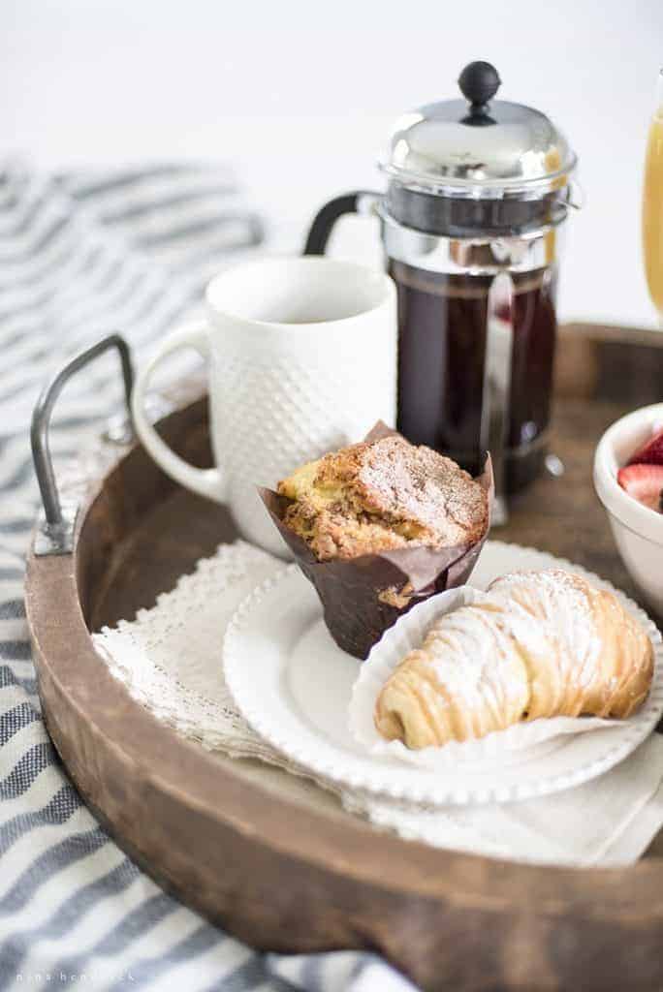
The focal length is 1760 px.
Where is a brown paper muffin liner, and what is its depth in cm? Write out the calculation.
Location: (377, 574)
Edges: (314, 584), (479, 554)
Apparent size = sqrt((479 - 314)^2 + (584 - 554)^2) = 168 px
Actual size: about 7.1 cm
Distance from the camera = focal length * actual size / apparent size = 1760 * 7.1 / 168 = 74.4 cm
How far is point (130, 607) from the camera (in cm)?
84.8
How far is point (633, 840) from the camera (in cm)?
69.4
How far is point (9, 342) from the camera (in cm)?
108.6
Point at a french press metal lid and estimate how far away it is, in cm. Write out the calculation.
Location: (478, 163)
Edges: (380, 163), (575, 161)
Apparent size = sqrt((575 - 380)^2 + (163 - 161)^2) = 195 px
Actual size: about 9.3 cm
Distance from the camera = focal length * actual size / apparent size = 1760 * 9.3 / 195 = 83.9 cm
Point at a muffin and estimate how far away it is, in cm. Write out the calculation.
Location: (381, 530)
Edges: (301, 570), (490, 474)
Apparent size = sqrt((490 - 301)^2 + (570 - 474)^2) = 212 px
Actual size: about 9.1 cm
Distance from the camera = focal length * actual size / apparent size = 1760 * 9.1 / 212 = 75.5 cm
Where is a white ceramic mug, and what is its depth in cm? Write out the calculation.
Location: (282, 375)
Edges: (202, 494), (357, 264)
Apparent size = sqrt((357 - 202)^2 + (494 - 264)^2) = 277 px
Actual size: about 13.1 cm
Distance from the camera = focal length * actual size / apparent size = 1760 * 13.1 / 277 = 83.2 cm
